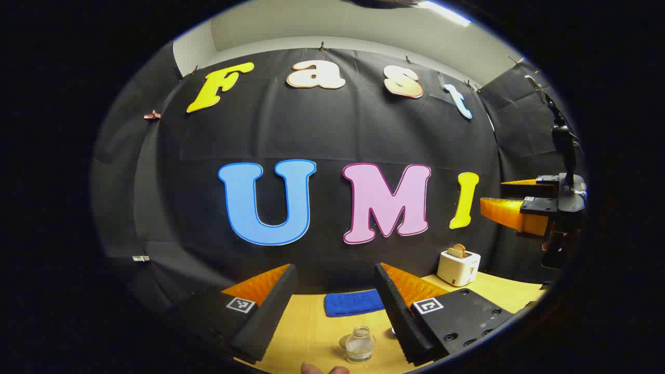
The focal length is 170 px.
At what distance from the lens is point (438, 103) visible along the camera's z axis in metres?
0.592

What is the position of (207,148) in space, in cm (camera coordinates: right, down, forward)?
(-48.2, -17.6, 47.1)

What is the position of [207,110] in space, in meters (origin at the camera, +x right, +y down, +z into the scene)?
(-0.542, -0.380, 0.468)

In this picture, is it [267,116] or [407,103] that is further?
[407,103]

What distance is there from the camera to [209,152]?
474 millimetres

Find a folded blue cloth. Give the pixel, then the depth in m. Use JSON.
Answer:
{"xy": [353, 303], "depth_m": 0.519}

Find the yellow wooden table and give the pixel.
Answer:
(306, 332)

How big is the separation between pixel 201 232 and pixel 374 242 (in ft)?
2.220

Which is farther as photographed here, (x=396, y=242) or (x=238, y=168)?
(x=396, y=242)

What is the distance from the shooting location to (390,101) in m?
0.569

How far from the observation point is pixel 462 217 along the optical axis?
644mm

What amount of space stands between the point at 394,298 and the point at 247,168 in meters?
0.549

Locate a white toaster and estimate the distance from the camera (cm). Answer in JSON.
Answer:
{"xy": [458, 267], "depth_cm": 51.4}

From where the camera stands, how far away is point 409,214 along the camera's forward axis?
0.591m

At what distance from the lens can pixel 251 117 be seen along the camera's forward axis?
499 millimetres

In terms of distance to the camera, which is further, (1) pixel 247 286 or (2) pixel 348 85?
(2) pixel 348 85

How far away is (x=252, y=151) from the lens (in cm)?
50.1

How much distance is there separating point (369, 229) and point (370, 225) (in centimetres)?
1.9

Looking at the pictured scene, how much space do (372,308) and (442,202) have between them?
22.25 inches

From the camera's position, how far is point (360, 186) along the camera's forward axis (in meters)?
0.550

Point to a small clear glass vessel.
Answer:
(360,344)
